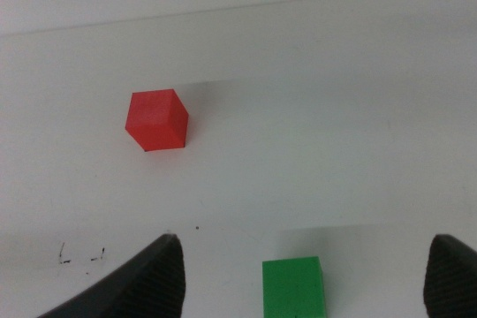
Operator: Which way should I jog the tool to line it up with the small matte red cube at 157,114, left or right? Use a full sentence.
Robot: To grasp the small matte red cube at 157,114, the jaws have to slide left.
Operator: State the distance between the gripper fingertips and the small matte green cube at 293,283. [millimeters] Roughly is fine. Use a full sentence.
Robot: From the end effector fingertips to the small matte green cube at 293,283 it is 236mm.
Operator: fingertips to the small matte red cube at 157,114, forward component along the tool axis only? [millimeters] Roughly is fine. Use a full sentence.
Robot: The fingertips would draw level with the small matte red cube at 157,114 after a forward move of 339mm.
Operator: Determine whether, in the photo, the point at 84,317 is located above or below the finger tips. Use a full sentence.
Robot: The point at 84,317 appears below the finger tips in the photo.
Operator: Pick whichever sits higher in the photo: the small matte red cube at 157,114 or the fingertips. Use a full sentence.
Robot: The small matte red cube at 157,114 is higher in the photo.
